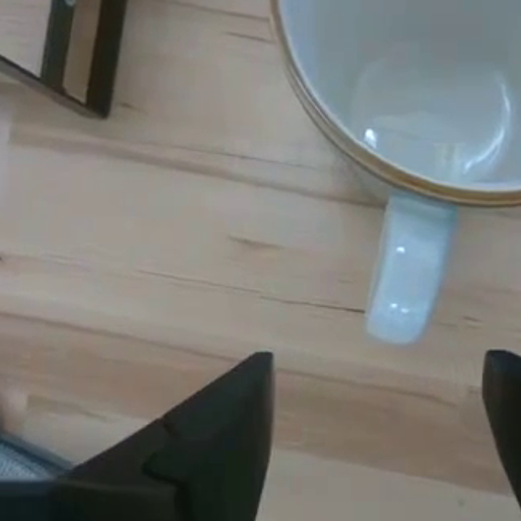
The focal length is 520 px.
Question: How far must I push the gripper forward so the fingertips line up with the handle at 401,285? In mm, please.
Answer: ~23 millimeters

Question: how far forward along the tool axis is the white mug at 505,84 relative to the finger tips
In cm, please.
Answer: ~13.7 centimeters

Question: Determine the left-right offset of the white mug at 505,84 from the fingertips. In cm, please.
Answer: right 6.3 centimeters

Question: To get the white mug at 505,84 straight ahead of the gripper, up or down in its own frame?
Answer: up

